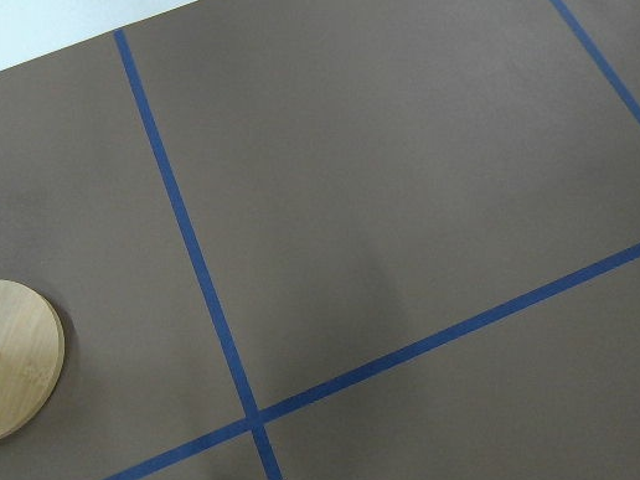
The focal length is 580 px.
> How much distance separates the camera from pixel 196,445?
A. 11.0 inches
B. 16.7 inches
C. 7.3 inches
D. 4.8 inches
B
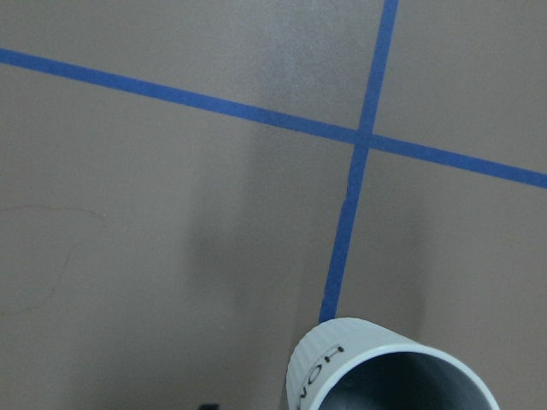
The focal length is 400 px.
> How much distance separates the camera from pixel 148,253?
A. 16.8 inches
B. 3.4 inches
C. 5.8 inches
D. 9.9 inches
D
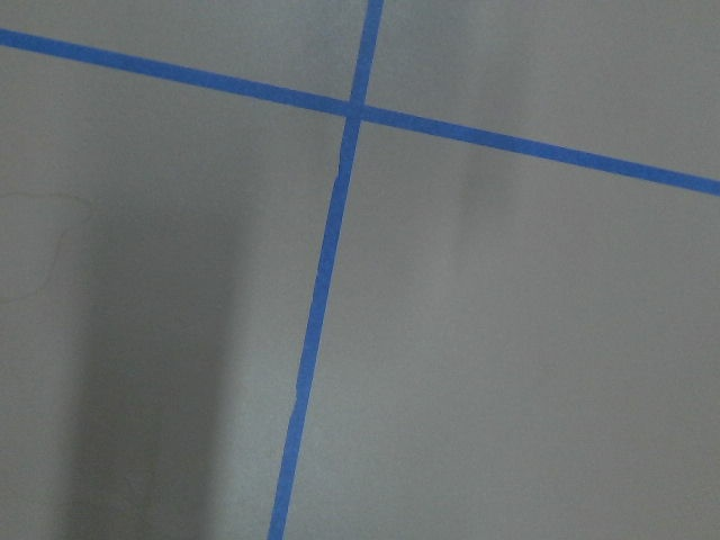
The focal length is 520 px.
> How much distance separates the camera from pixel 421,65?
A. 28.4 inches
B. 6.3 inches
C. 3.0 inches
D. 13.4 inches
D
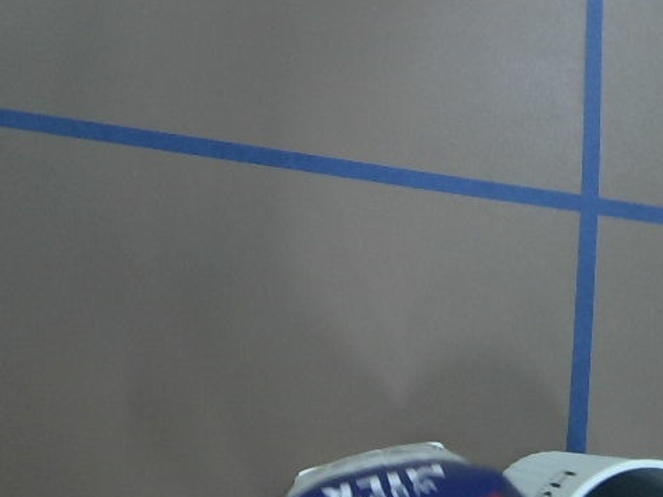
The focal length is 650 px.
> How much distance separates the camera from pixel 651,14?
A. 5.8 inches
B. 9.4 inches
C. 15.2 inches
D. 24.5 inches
C
